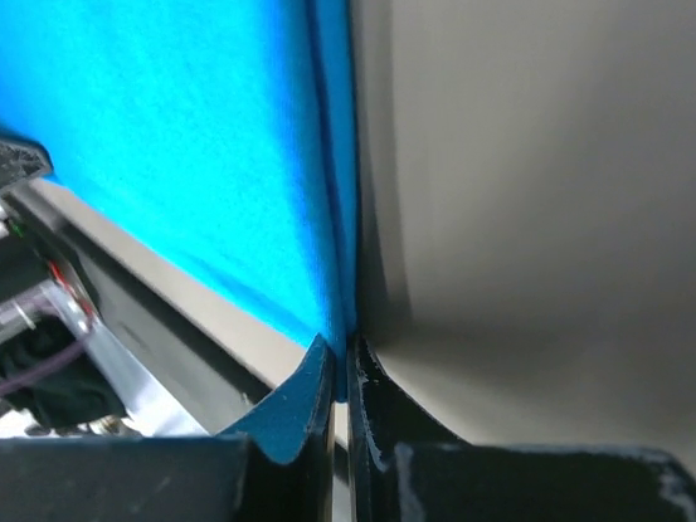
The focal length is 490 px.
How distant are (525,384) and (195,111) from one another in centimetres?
10.8

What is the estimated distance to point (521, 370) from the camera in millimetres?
106

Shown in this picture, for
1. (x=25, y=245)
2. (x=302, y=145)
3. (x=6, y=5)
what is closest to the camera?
(x=302, y=145)

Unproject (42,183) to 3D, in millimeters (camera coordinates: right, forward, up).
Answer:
(-237, 385, 60)

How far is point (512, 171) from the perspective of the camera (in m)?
0.082

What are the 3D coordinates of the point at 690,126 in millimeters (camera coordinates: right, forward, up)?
(43, 61, 17)

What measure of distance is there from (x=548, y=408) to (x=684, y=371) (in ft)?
0.110

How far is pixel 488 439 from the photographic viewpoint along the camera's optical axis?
0.130 metres

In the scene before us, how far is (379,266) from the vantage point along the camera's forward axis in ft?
0.405

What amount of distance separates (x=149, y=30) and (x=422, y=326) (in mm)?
103

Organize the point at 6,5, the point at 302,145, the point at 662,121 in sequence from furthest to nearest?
the point at 6,5
the point at 302,145
the point at 662,121

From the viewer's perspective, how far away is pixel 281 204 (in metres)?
0.126

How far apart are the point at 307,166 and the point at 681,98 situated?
0.237 feet

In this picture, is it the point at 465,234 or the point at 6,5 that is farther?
the point at 6,5

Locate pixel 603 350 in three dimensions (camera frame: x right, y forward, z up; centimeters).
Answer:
(4.6, 8.8, -1.6)

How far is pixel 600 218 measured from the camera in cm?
7.6

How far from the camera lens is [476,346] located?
113 millimetres

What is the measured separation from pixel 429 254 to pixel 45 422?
93.7 centimetres

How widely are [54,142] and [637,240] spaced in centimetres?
25.3

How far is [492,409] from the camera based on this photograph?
0.121 m

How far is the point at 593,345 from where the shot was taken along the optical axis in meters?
0.089

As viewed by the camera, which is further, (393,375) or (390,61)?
(393,375)

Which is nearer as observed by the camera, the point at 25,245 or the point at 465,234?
the point at 465,234
